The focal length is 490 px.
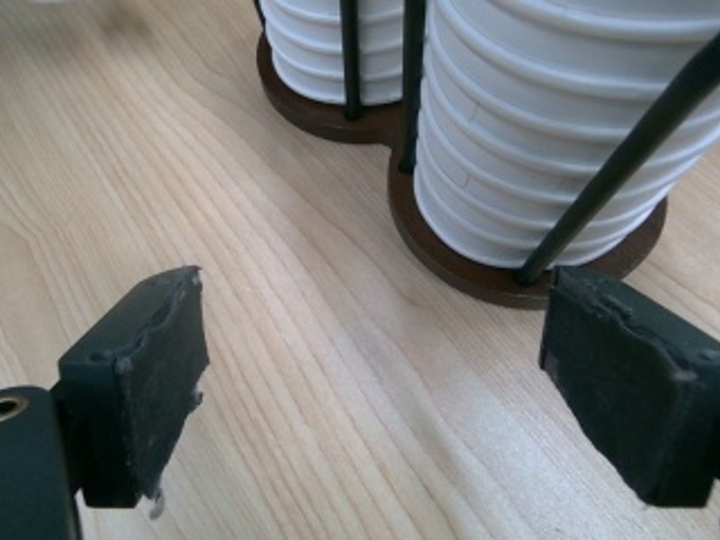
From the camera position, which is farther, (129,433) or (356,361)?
(356,361)

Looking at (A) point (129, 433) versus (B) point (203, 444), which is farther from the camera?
(B) point (203, 444)

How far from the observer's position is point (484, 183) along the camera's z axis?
0.480 ft

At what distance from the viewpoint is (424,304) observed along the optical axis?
19.0 centimetres

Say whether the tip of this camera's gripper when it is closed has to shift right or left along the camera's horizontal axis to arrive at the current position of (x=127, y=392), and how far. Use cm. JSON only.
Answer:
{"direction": "left", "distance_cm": 3.3}

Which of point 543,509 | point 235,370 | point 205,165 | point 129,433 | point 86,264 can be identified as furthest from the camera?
point 205,165

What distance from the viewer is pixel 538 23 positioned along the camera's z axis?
0.325 feet

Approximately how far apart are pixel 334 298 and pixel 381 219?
0.133 feet

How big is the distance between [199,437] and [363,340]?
68mm

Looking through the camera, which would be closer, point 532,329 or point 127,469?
point 127,469

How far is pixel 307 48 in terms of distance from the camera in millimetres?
194

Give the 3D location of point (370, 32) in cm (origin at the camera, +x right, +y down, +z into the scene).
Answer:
(0.4, -8.8, 18.2)

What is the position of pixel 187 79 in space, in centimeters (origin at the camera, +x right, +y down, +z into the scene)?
(-8.9, -9.9, 24.8)

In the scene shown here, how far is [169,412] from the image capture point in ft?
0.255

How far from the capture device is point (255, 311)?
0.625 ft

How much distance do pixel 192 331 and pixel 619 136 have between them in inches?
4.03

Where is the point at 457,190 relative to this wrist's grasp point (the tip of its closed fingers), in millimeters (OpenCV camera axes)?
(29, -32, 47)

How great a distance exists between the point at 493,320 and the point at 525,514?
0.065 meters

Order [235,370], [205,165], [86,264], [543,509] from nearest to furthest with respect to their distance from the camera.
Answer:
[543,509] → [235,370] → [86,264] → [205,165]

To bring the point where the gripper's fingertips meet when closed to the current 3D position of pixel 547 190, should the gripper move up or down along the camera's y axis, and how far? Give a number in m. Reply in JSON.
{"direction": "up", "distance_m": 0.029}

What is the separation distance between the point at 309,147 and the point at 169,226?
0.237 feet

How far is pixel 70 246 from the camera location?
207 mm

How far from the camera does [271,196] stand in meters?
0.214

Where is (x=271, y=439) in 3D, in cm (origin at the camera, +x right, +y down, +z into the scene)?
(-3.1, 5.9, 16.9)

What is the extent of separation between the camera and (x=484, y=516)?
157 millimetres

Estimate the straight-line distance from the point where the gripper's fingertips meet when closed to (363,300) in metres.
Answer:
0.079

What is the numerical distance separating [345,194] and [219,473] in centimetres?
12.1
